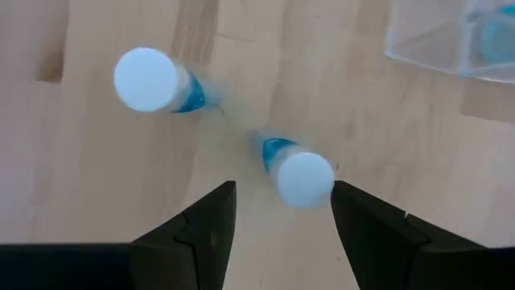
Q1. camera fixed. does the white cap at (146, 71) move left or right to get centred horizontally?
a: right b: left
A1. a: right

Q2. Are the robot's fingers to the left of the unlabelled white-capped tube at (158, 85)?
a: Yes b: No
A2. b: No

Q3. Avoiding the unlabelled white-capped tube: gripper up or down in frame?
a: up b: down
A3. b: down

